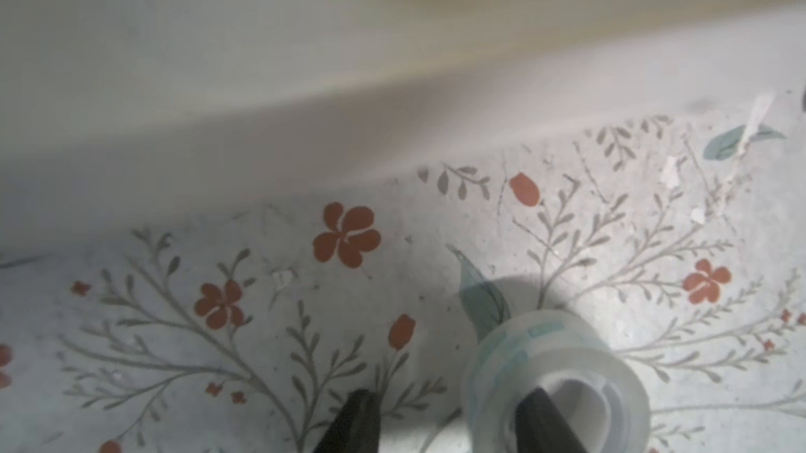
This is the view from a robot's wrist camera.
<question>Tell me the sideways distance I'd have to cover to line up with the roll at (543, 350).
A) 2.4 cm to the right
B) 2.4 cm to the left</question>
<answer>A)</answer>
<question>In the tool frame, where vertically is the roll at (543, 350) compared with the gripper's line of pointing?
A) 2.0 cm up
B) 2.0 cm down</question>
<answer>A)</answer>
